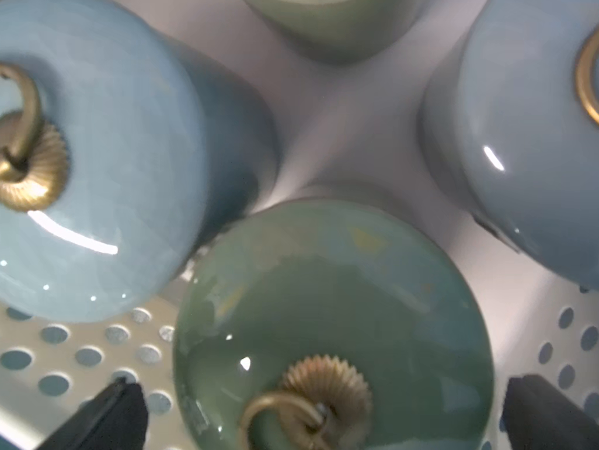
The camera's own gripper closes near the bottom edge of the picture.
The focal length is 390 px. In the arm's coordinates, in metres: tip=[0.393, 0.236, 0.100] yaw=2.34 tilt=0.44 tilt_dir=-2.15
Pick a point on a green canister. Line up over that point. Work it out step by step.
Green canister: at (334, 339)
Where the gripper would land: (338, 415)
Error right in the picture ~ 0.000 m
Error up in the picture ~ 0.020 m
Picture right, in the arm's axes = (cos(yaw), sin(yaw)) = (cos(2.34), sin(2.34)) = (-0.696, 0.718)
Picture up, in the arm's axes = (-sin(yaw), cos(yaw)) = (-0.718, -0.696)
Move = error right * picture right + error up * picture up = 0.000 * (-0.696, 0.718) + 0.020 * (-0.718, -0.696) = (-0.014, -0.014) m
Goal = tip + move = (0.393, 0.236) + (-0.014, -0.014) = (0.379, 0.222) m
Length of the move = sqrt((-0.014)**2 + (-0.014)**2) = 0.01980 m
Lined up already (within 0.02 m)? 0.01980 < 0.02, so yes
